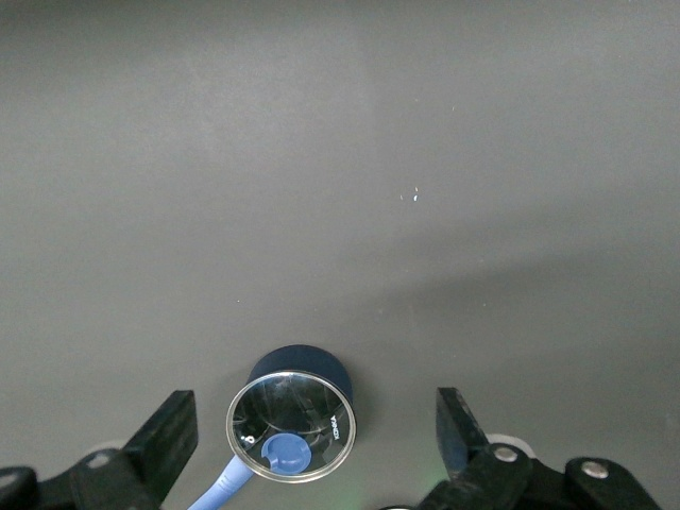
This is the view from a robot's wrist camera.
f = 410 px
true distance the surface at (511, 180) to the surface at (410, 474):
480 mm
estimated depth of the surface at (148, 75):
511 mm
camera depth of the surface at (2, 277):
582 mm
depth reading for the surface at (410, 474):
660 mm
distance camera to the surface at (511, 180):
539 mm
depth to the surface at (545, 380):
614 mm
shallower of the surface at (492, 446) and the surface at (143, 309):
The surface at (492, 446)
the surface at (545, 380) distance from the surface at (2, 277):
805 mm
